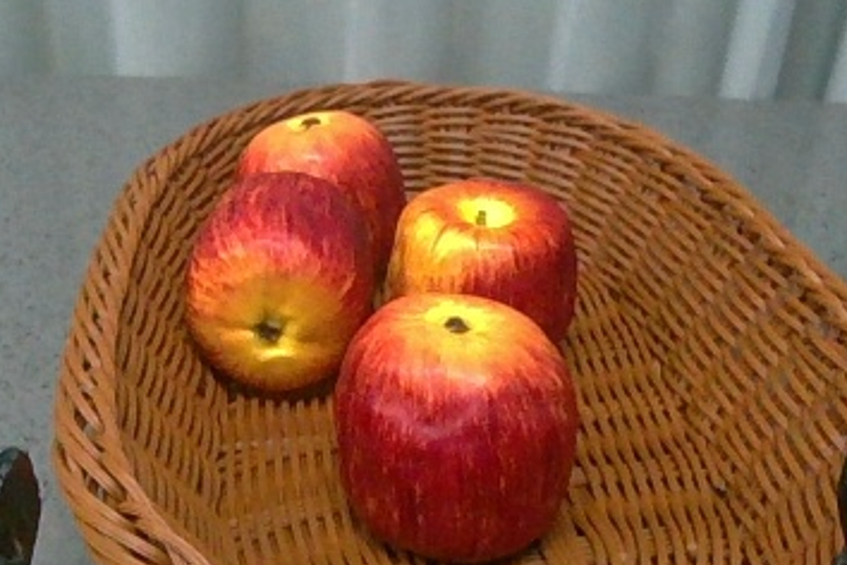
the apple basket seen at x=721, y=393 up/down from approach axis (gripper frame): Down 13 centimeters
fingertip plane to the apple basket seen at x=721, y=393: 18 centimeters
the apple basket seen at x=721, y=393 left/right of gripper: Right
